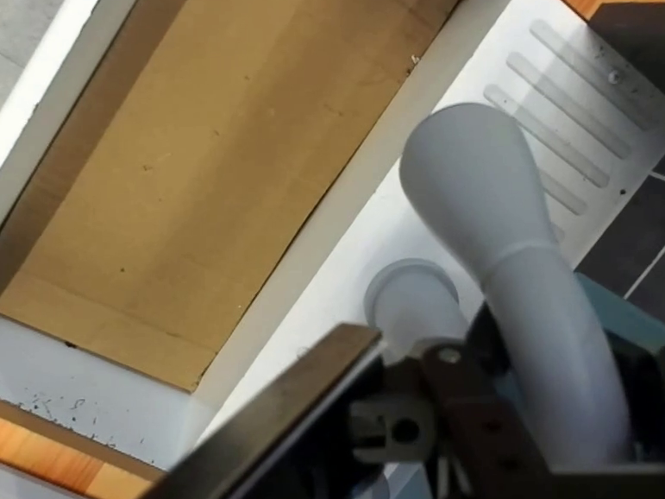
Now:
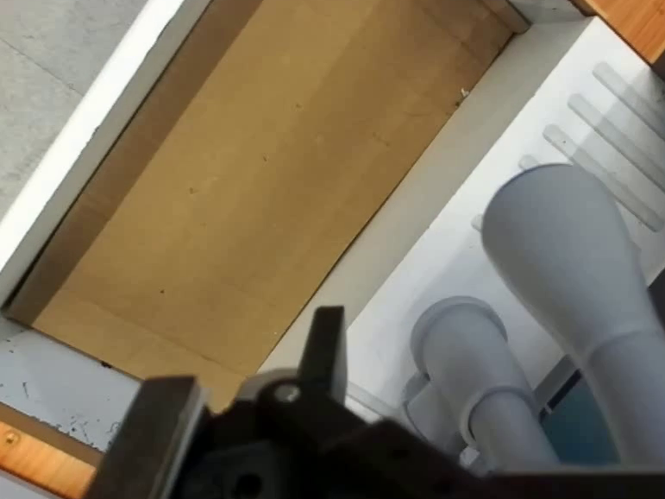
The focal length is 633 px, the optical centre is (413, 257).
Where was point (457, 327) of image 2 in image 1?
[404, 286]
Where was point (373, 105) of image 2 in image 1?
[324, 75]
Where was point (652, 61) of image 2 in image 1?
[588, 17]
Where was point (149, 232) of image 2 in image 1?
[105, 210]
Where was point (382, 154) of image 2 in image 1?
[335, 125]
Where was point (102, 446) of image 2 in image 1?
[65, 421]
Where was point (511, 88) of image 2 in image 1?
[455, 51]
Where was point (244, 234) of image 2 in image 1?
[201, 209]
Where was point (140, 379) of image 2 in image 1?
[106, 358]
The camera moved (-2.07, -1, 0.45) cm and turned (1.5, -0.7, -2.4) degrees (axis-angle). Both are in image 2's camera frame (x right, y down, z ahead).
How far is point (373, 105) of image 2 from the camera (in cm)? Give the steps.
Match in image 1: (324, 75)
Lens distortion: small
Without the rotation = (324, 75) rotated by (-1.5, 0.7, 2.4) degrees = (340, 90)
Shift in x = 340 - 373 = -33 px
Pixels from centre = 340 - 413 = -73 px
Depth = (focal length * move right - pixels from centre * move ahead) / shift = (633 * (-2.07) - (-73) * 0.45) / (-33) = (-1310.31 - (-32.85)) / (-33) = -1277.46 / (-33) = 38.7 cm
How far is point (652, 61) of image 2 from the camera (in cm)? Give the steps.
Match in image 1: (588, 17)
Lens distortion: small
Without the rotation = (588, 17) rotated by (-1.5, 0.7, 2.4) degrees = (604, 43)
Shift in x = 604 - 652 = -48 px
Pixels from centre = 604 - 413 = 191 px
Depth = (focal length * move right - pixels from centre * move ahead) / shift = (633 * (-2.07) - 191 * 0.45) / (-48) = (-1310.31 - 85.95) / (-48) = -1396.26 / (-48) = 29.1 cm
